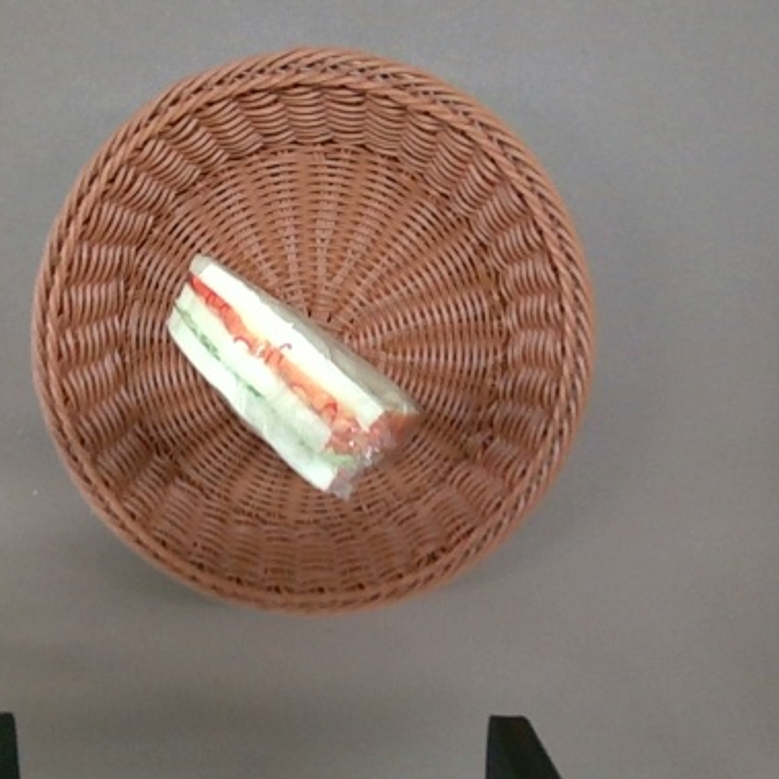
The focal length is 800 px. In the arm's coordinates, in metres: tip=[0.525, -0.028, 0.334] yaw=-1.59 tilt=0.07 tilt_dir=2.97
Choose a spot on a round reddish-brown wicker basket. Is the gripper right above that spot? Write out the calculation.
Round reddish-brown wicker basket: pixel (99, 257)
Spot straight below the gripper: (300, 429)
Error right in the image ≈ -0.104 m
Error up in the image ≈ 0.101 m
Image right, in the arm's axes = (cos(yaw), sin(yaw)) = (cos(-1.59), sin(-1.59)) = (-0.019, -1.000)
Image up, in the arm's axes = (-sin(yaw), cos(yaw)) = (1.000, -0.019)
Move = error right × image right + error up × image up = -0.104 × (-0.019, -1.000) + 0.101 × (1.000, -0.019) = (0.103, 0.102) m
New position = tip + move = (0.525, -0.028) + (0.103, 0.102) = (0.628, 0.074) m
Distance to move = √(0.103² + 0.102²) = 0.145 m
Lined up (within 0.02 m)? 0.145 ≥ 0.02, so no
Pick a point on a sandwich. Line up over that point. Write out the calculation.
Sandwich: pixel (282, 375)
Spot straight below the gripper: (300, 429)
Error right in the image ≈ -0.005 m
Error up in the image ≈ 0.045 m
Image right, in the arm's axes = (cos(yaw), sin(yaw)) = (cos(-1.59), sin(-1.59)) = (-0.019, -1.000)
Image up, in the arm's axes = (-sin(yaw), cos(yaw)) = (1.000, -0.019)
Move = error right × image right + error up × image up = -0.005 × (-0.019, -1.000) + 0.045 × (1.000, -0.019) = (0.045, 0.004) m
New position = tip + move = (0.525, -0.028) + (0.045, 0.004) = (0.570, -0.024) m
Distance to move = √(0.045² + 0.004²) = 0.045 m
Already lined up (within 0.02 m)? 0.045 ≥ 0.02, so no
